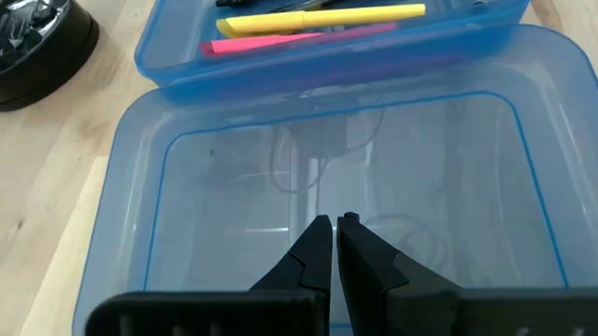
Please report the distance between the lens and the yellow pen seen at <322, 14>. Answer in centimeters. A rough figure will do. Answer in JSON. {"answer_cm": 21}
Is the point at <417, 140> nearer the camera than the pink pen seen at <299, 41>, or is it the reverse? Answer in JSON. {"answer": "point at <417, 140>"}
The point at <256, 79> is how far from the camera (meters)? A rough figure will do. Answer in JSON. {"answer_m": 0.18}
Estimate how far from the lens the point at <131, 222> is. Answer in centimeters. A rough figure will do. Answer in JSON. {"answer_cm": 17}
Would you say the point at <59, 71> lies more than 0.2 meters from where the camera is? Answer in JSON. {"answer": true}
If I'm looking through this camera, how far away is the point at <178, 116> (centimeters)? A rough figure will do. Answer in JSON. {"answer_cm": 20}
